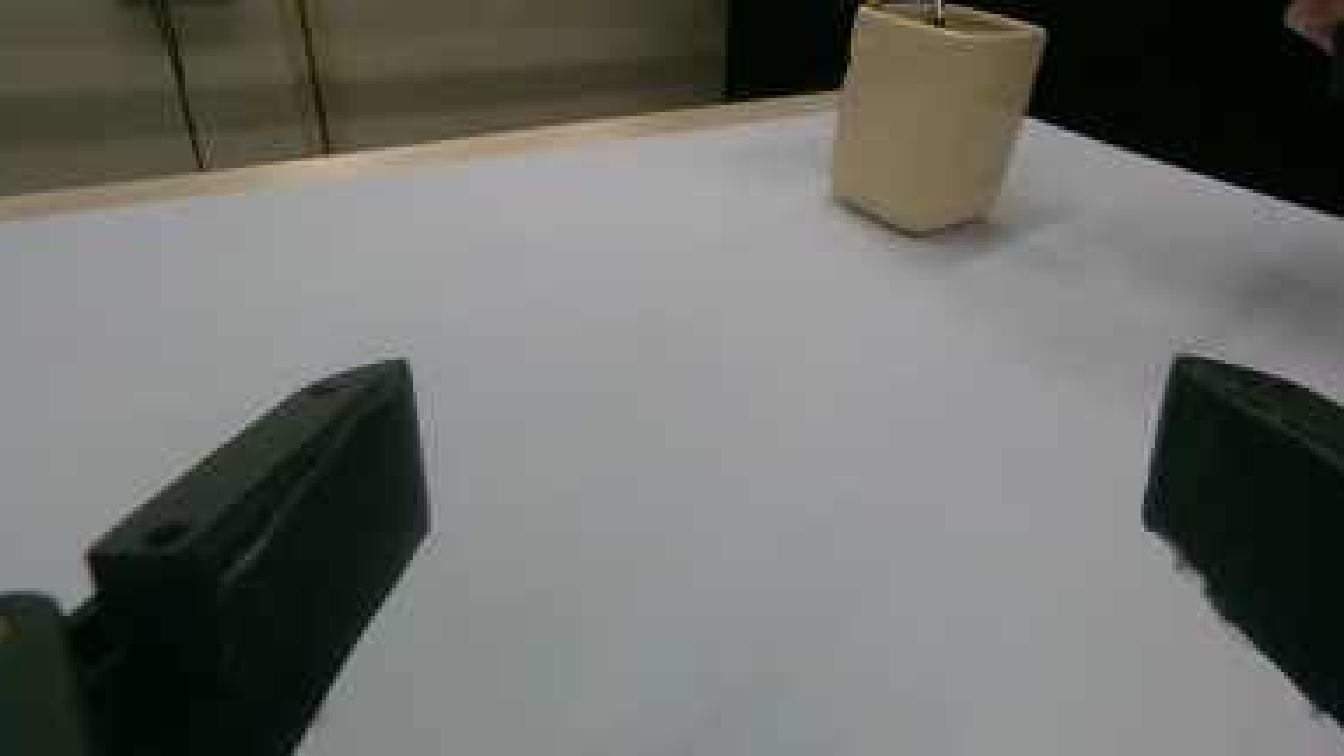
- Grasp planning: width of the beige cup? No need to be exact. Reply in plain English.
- A grasp on the beige cup requires a jaw opening of about 10 cm.
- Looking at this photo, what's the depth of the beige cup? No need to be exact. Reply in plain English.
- From the lens, the beige cup is about 38 cm away.
